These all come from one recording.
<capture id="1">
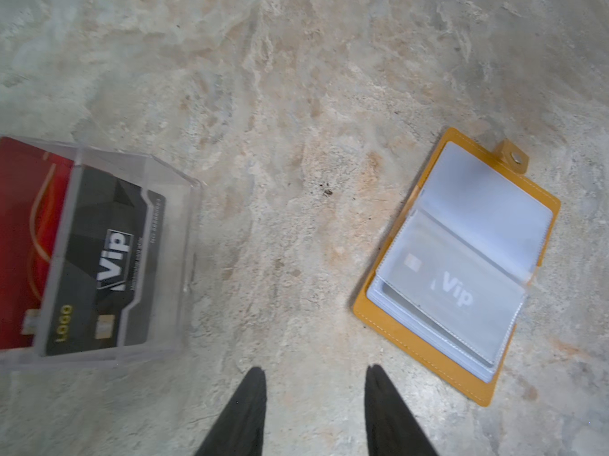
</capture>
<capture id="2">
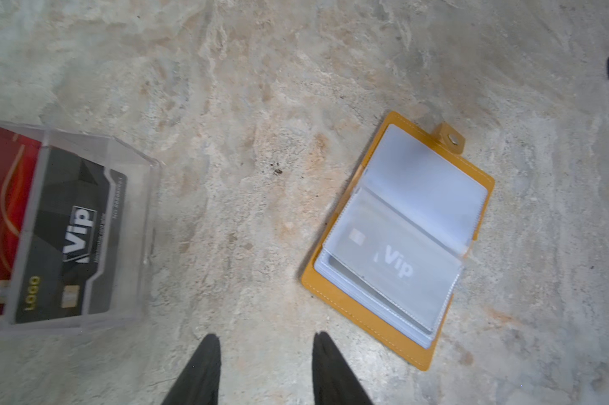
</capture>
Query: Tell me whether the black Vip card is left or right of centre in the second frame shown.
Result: Left
